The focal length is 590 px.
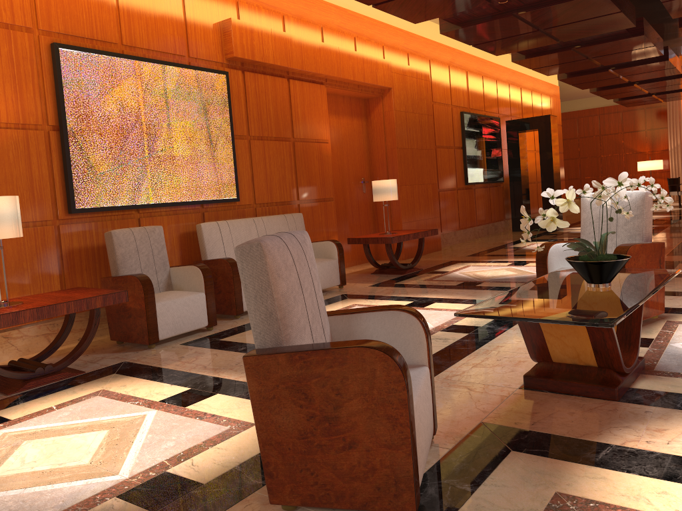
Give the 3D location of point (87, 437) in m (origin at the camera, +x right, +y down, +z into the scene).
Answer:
(-1.26, 1.02, 2.93)

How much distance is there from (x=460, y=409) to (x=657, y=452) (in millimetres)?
885

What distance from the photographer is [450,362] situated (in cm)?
372

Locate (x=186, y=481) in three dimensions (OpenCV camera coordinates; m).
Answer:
(-0.62, 1.01, 2.38)

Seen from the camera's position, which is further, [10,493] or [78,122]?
[78,122]

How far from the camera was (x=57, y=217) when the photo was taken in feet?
16.6

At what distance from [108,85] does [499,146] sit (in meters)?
9.66

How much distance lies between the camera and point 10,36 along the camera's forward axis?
187 inches

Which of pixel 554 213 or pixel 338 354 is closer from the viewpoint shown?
pixel 338 354

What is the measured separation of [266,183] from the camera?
23.4 ft

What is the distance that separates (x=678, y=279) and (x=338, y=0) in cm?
574

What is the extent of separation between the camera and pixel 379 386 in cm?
192

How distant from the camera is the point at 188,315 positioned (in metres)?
4.98

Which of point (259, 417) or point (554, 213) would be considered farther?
point (554, 213)

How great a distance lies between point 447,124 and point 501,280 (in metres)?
5.17

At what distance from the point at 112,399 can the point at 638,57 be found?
11252 millimetres

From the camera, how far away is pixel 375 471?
76.6 inches

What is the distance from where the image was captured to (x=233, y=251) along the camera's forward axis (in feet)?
20.2

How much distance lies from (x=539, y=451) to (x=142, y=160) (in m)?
4.53

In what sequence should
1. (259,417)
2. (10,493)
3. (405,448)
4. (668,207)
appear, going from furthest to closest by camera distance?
(668,207) → (10,493) → (259,417) → (405,448)

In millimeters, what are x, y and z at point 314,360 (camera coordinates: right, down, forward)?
(-88, 429, 1968)

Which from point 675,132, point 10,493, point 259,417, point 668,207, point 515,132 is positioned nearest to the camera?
point 259,417

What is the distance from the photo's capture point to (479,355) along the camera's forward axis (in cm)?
381
